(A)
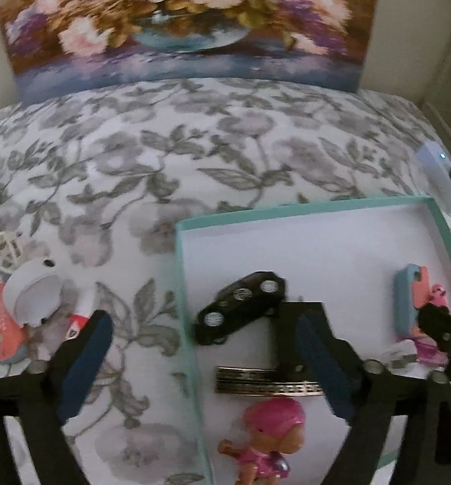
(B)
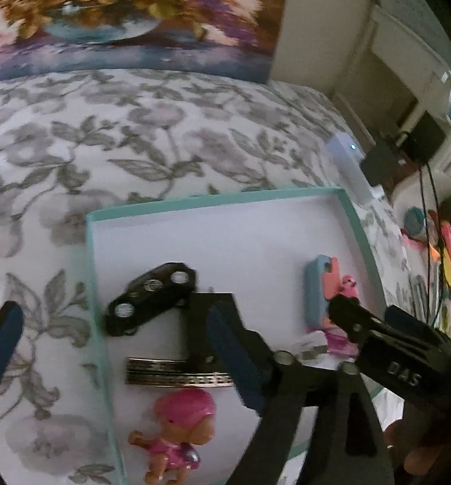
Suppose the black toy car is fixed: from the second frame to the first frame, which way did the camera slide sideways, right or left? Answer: Left
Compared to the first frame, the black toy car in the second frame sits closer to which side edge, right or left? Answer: Left
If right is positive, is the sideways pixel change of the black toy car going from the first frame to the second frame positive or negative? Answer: Negative
